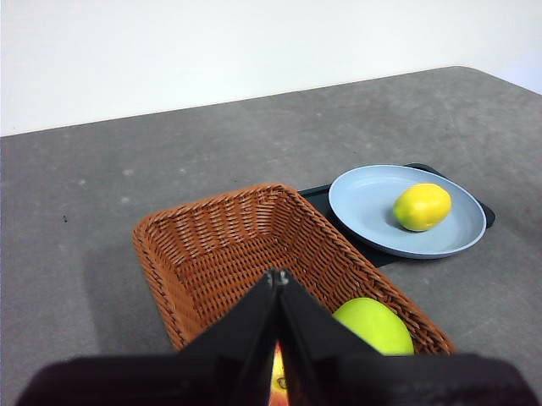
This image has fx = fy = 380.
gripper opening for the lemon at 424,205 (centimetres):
6.8
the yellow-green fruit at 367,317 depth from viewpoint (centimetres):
30.3
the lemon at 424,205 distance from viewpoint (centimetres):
47.3
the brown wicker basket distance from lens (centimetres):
45.0
